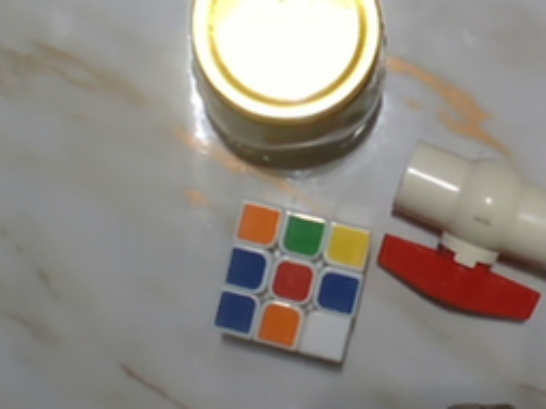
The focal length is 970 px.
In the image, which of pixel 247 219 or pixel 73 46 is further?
pixel 73 46

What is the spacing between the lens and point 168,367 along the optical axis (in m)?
0.442

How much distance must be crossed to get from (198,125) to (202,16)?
0.310 ft

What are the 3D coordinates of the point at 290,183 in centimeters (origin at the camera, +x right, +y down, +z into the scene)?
(0.8, -1.0, 44.3)

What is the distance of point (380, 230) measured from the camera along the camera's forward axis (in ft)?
1.446

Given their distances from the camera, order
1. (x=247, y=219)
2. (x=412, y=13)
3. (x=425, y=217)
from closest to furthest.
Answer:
(x=247, y=219) → (x=425, y=217) → (x=412, y=13)

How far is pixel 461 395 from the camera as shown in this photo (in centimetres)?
43.6

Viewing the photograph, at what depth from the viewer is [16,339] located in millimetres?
445

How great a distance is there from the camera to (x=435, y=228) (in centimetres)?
43.9

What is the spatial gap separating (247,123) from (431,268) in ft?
0.370

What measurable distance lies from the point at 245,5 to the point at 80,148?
12.8 cm

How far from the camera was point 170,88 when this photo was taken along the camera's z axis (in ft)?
1.466

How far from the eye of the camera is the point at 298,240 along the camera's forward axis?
1.266 ft

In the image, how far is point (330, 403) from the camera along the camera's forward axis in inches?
17.24

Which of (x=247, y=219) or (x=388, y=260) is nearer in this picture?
(x=247, y=219)

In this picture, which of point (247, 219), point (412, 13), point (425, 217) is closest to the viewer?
point (247, 219)

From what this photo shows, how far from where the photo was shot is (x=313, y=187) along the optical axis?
1.451 ft

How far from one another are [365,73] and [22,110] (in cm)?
17.4

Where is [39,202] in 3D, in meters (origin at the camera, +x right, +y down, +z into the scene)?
(-0.106, -0.001, 0.447)

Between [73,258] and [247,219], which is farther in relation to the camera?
[73,258]

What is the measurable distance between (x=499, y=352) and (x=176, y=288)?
0.150m

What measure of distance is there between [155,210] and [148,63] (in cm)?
6.8

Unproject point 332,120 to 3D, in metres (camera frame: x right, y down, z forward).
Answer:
(0.024, -0.033, 0.380)
